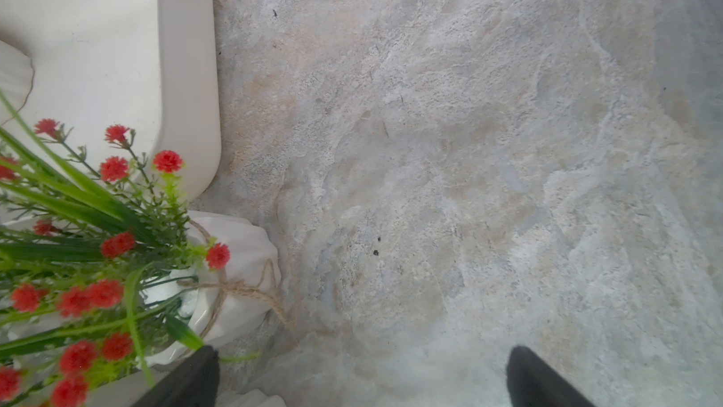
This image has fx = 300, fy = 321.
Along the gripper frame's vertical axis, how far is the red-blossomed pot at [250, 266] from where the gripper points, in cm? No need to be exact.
down: 5 centimetres
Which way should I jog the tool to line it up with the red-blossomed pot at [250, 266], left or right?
left
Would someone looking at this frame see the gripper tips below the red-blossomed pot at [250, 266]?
yes
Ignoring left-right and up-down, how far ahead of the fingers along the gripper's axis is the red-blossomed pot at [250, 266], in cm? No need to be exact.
11 centimetres
